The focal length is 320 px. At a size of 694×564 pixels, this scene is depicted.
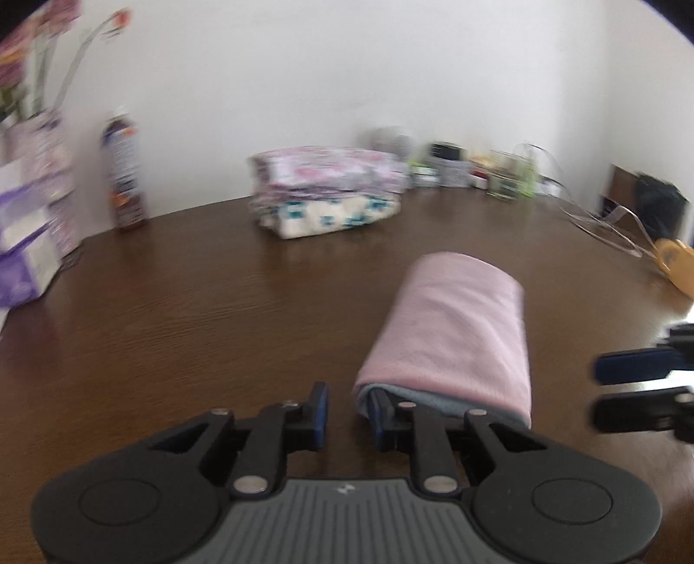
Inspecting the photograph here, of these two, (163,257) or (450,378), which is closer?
(450,378)

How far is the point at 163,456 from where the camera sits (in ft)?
0.20

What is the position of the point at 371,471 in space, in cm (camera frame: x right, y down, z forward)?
(1.3, 7.9, 14.8)

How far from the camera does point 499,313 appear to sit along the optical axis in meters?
0.19

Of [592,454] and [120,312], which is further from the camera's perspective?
[120,312]

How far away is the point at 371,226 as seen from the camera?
1.389 ft

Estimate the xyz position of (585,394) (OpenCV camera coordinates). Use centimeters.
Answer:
(17.5, 5.9, 18.4)

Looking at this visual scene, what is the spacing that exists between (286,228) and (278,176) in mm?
64

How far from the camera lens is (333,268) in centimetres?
32.3

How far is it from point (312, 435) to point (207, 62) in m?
0.61

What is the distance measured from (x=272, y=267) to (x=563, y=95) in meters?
1.24

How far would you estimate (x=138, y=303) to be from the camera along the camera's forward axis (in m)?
0.27

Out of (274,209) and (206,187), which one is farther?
(206,187)

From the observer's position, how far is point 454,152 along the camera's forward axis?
659 millimetres

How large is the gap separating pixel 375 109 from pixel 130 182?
0.50 m

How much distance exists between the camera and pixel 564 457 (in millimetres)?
59

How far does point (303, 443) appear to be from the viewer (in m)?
0.10

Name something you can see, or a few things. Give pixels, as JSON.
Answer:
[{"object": "clear glass", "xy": [505, 179]}, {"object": "yellow mug", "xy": [676, 264]}]
